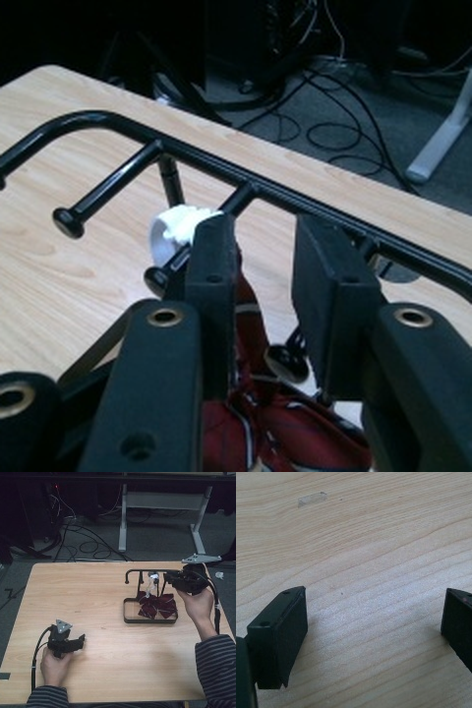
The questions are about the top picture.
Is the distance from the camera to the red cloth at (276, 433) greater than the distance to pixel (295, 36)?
No.
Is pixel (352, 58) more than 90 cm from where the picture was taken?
Yes.
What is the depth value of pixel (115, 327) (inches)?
Maybe 11.7 in.
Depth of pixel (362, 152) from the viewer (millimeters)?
1433 mm, roughly.
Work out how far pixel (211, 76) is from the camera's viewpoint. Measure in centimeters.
Pixel (211, 76) sits about 176.8 cm away.
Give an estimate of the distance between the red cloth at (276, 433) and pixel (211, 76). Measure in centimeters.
Around 173.8 cm, point to point.
